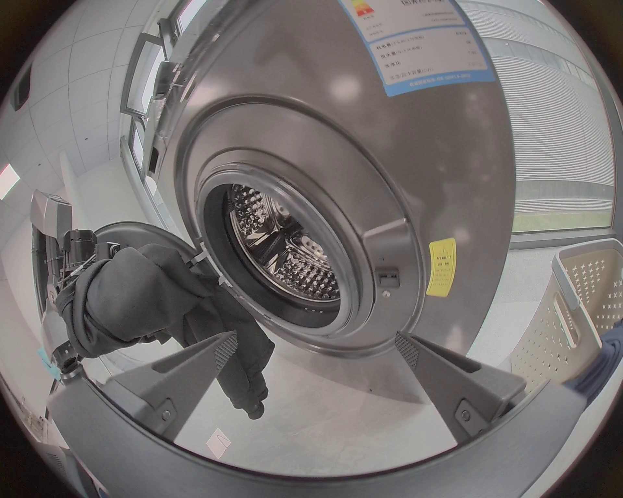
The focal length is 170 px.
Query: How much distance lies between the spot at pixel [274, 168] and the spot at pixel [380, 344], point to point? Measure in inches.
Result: That's roughly 10.3 inches.
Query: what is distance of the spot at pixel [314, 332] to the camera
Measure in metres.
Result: Looks like 0.285 metres.
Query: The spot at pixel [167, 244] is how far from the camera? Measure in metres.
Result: The depth is 0.302 metres.
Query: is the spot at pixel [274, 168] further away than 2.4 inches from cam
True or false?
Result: True
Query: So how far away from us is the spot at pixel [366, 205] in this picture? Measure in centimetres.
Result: Maybe 12.2 centimetres.
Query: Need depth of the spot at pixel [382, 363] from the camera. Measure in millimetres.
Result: Somewhere near 230 millimetres.
